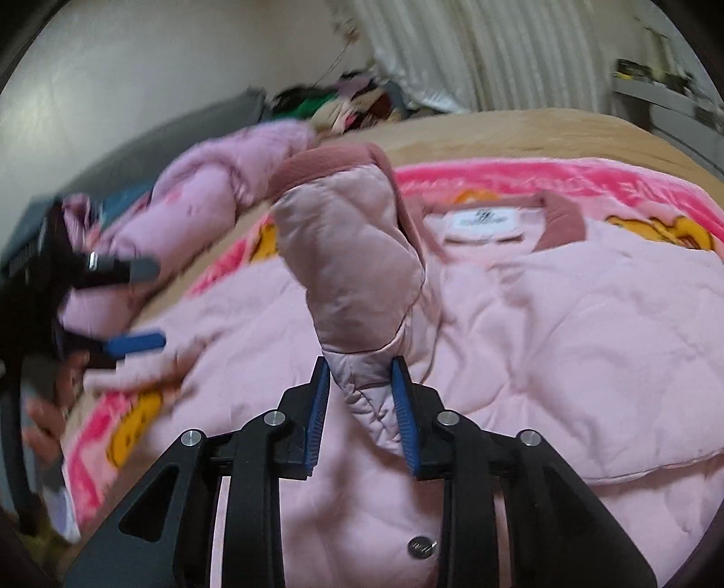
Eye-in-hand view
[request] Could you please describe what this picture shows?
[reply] A gripper with dark, blue-tipped fingers holds part of a pale pink garment laid out on a bed, while a second gripper is visible at the left.
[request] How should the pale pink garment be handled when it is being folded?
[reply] Grip the fabric gently and fold it over slowly, smoothing out any creases.
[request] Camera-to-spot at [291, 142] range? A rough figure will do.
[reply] Roughly 89 cm.
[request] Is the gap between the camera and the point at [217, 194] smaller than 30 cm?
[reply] No.
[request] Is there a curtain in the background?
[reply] Yes, there is.
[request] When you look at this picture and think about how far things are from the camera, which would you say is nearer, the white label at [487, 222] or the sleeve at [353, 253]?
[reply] The sleeve.
